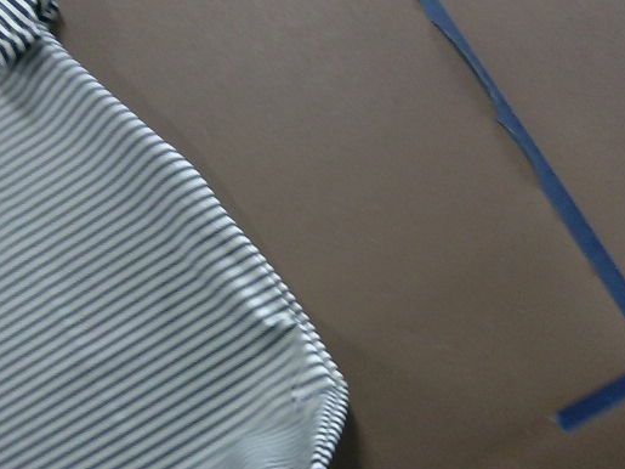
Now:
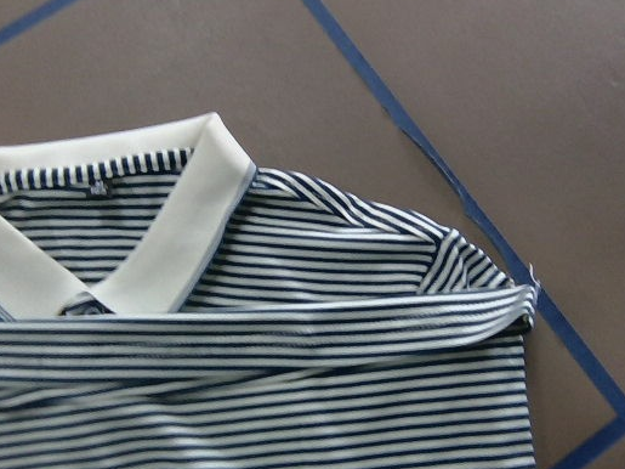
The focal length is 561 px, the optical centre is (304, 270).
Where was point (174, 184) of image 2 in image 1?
hidden
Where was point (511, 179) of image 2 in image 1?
[557, 84]
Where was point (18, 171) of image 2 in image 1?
hidden
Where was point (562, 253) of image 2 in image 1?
[607, 171]
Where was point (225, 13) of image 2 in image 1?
out of view
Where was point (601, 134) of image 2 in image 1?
out of view
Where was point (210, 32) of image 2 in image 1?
out of view
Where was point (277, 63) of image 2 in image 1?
out of view
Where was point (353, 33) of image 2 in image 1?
out of view
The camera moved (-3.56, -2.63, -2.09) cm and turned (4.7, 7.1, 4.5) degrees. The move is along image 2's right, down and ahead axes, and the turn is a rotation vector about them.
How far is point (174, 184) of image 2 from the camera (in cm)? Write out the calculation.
Match in image 1: hidden, so can't triangulate
Depth: about 33.2 cm
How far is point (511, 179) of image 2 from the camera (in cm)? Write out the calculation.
Match in image 1: (557, 84)
Lens distortion: small
Corrected for the turn = (557, 84) rotated by (-4.7, -7.1, -4.5) degrees = (460, 126)
Parallax in y = 126 - 179 = -53 px
Pixels from centre = 126 - 270 = -144 px
Depth = (focal length * move down - pixels from centre * move ahead) / parallax = (561 * (-2.63) - (-144) * (-2.09)) / (-53) = (-1475.43 - 300.96) / (-53) = -1776.39 / (-53) = 33.5 cm
